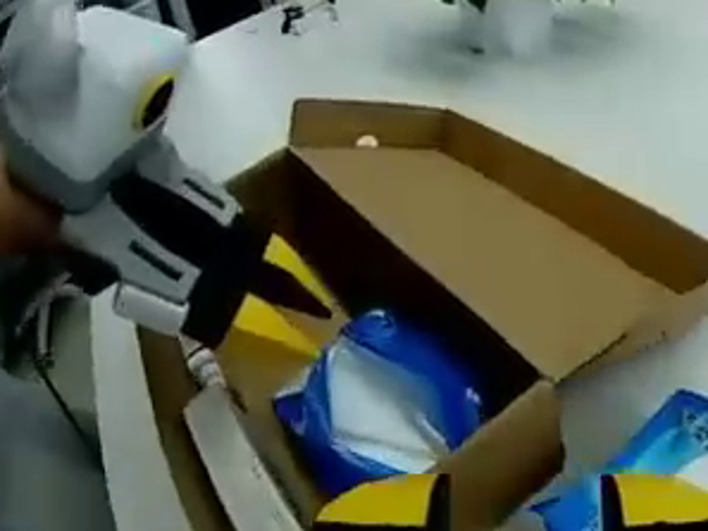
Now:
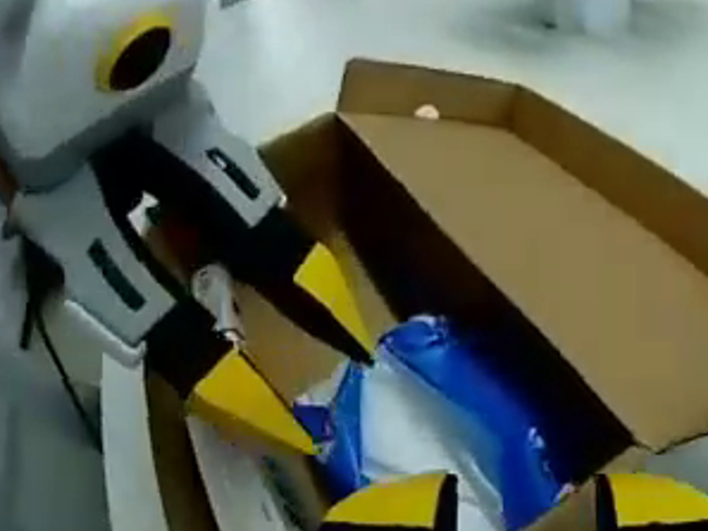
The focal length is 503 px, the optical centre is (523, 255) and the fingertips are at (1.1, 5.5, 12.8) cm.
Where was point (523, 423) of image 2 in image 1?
[461, 384]
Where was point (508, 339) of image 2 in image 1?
[444, 317]
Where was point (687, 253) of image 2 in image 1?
[593, 235]
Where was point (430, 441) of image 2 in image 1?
[388, 408]
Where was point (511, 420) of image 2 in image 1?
[451, 382]
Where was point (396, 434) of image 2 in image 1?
[360, 406]
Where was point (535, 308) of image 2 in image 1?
[465, 291]
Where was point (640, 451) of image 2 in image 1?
[544, 383]
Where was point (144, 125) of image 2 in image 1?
[135, 163]
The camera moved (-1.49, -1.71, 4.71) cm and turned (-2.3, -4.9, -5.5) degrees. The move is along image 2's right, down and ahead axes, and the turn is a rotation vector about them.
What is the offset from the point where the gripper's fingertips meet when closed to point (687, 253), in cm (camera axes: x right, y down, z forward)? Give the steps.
In image 1: (593, 235)
Lens distortion: too large to triangulate
Depth: about 29.5 cm
Right of the camera: about 10.0 cm
Down from the camera: about -0.1 cm
Offset = (right, down, depth) - fingertips = (10.0, -0.1, 29.5) - (1.1, 5.5, 12.8) = (8.9, -5.6, 16.7) cm
Is that point where the fingertips would close? no
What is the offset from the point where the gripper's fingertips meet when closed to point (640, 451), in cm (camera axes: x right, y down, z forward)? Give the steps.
In image 1: (544, 383)
Lens distortion: too large to triangulate
Depth: about 14.0 cm
Right of the camera: about 3.5 cm
Down from the camera: about 5.9 cm
Offset = (right, down, depth) - fingertips = (3.5, 5.9, 14.0) - (1.1, 5.5, 12.8) = (2.4, 0.4, 1.2) cm
Is that point where the fingertips would close? maybe
